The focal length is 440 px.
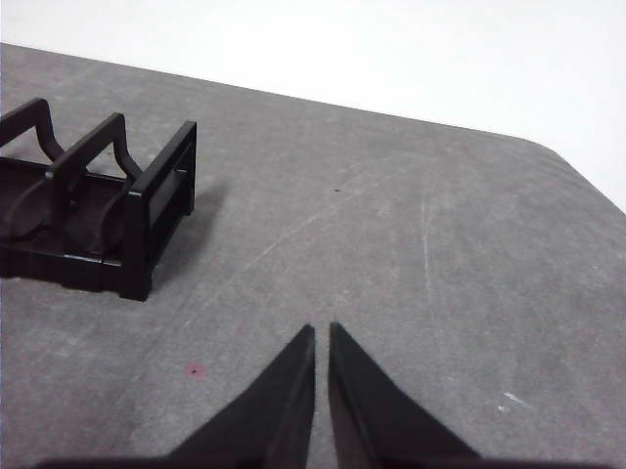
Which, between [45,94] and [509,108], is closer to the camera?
[45,94]

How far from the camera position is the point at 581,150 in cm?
72.9

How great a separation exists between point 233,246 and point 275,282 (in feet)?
0.168

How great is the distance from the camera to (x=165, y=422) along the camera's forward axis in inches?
8.59

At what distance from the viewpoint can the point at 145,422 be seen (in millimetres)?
216

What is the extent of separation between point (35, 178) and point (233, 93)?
0.360m

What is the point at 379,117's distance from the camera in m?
0.693

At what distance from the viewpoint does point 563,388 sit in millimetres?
289

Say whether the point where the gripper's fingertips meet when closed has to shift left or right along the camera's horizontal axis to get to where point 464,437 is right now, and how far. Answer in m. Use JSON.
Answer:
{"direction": "right", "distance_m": 0.078}

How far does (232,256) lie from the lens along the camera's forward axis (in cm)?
33.6

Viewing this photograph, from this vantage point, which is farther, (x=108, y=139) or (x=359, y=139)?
(x=359, y=139)

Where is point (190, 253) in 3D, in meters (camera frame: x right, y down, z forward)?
(-0.097, 0.015, 0.329)

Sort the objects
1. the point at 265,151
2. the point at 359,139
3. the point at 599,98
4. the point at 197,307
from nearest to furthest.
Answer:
the point at 197,307 < the point at 265,151 < the point at 359,139 < the point at 599,98

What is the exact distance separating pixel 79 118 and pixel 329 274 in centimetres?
34.3

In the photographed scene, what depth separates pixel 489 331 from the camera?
321 mm

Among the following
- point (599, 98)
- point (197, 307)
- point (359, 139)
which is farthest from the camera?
point (599, 98)

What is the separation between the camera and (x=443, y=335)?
0.309 meters

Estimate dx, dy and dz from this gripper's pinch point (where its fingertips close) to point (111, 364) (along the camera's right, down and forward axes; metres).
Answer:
(-0.114, 0.041, 0.116)

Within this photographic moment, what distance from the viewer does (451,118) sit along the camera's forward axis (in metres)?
0.713

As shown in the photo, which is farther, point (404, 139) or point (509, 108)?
point (509, 108)

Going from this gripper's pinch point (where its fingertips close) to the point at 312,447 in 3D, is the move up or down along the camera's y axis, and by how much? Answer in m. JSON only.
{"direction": "down", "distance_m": 0.078}

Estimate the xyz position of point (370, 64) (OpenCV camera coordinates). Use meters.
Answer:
(0.075, -0.255, 0.668)

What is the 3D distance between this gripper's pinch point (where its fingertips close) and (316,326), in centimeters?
17.1

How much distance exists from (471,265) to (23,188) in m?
0.369

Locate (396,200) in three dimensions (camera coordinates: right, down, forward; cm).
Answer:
(8.0, -3.4, 46.6)

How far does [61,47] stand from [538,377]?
73.5 cm

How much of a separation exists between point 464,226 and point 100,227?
1.084 ft
